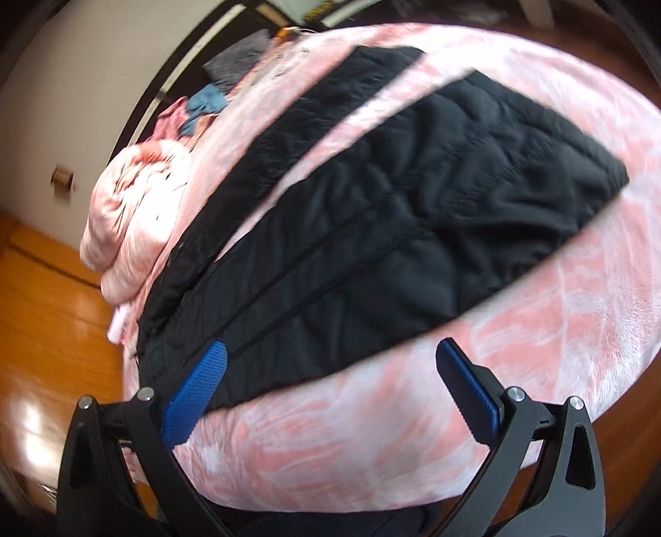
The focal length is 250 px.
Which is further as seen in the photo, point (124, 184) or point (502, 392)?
point (124, 184)

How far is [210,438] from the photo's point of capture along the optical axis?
0.251m

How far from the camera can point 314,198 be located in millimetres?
239

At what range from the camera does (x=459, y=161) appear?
0.516 feet

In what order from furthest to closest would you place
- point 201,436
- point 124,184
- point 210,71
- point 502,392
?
point 210,71
point 124,184
point 201,436
point 502,392

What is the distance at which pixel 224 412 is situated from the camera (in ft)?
0.810

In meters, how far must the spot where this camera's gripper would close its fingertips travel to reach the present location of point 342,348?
0.044

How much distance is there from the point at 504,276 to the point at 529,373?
58mm

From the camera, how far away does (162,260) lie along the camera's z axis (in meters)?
0.685

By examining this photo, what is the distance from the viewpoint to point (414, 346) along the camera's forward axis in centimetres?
15.1

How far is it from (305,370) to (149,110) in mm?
2082

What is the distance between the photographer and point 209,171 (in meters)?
0.660

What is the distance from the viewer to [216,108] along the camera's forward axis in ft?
3.629

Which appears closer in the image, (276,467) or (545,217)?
(545,217)

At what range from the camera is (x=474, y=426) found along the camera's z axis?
0.230ft

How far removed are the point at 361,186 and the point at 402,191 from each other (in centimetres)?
4.2

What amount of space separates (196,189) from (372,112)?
65.1cm

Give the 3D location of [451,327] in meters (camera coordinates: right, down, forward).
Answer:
(0.073, 0.035, 0.140)

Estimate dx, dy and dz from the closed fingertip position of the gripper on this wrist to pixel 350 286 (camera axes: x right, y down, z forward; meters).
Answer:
(0.012, -0.025, 0.050)

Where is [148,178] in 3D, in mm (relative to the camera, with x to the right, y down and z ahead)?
(-723, -359, 752)

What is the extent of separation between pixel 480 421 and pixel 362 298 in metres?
0.114

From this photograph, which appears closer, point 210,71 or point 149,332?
point 149,332

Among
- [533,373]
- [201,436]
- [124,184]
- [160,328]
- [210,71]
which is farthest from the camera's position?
[210,71]

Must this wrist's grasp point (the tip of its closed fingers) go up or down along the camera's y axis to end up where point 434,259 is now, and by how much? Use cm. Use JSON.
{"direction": "up", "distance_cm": 4.3}

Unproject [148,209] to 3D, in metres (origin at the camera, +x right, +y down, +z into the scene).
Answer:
(-0.652, -0.217, 0.709)

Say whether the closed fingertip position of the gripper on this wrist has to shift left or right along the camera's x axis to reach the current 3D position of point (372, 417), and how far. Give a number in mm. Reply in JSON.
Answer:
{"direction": "right", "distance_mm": 26}

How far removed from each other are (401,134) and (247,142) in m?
0.449
